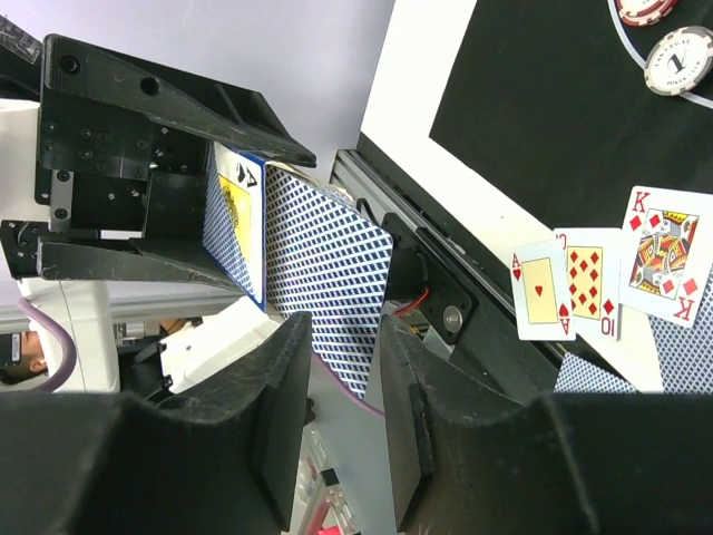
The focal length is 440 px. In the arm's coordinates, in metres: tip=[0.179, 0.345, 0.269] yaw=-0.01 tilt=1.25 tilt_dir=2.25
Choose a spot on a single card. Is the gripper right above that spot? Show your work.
Single card: pixel (329, 261)
Going straight down, the gripper lands: right of the picture
Gap right in the picture ≈ -0.020 m
Gap up in the picture ≈ 0.020 m
Picture right, in the arm's axes = (cos(yaw), sin(yaw)) = (cos(-0.01), sin(-0.01)) = (1.000, -0.010)
Picture up, in the arm's axes = (-sin(yaw), cos(yaw)) = (0.010, 1.000)
Move = gap right · picture right + gap up · picture up = -0.020 · (1.000, -0.010) + 0.020 · (0.010, 1.000) = (-0.020, 0.020) m
Target = tip + move = (0.179, 0.345) + (-0.020, 0.020) = (0.159, 0.365) m
Distance to move = √((-0.020)² + 0.020²) = 0.028 m
Lined up (within 0.02 m)? 0.028 ≥ 0.02, so no
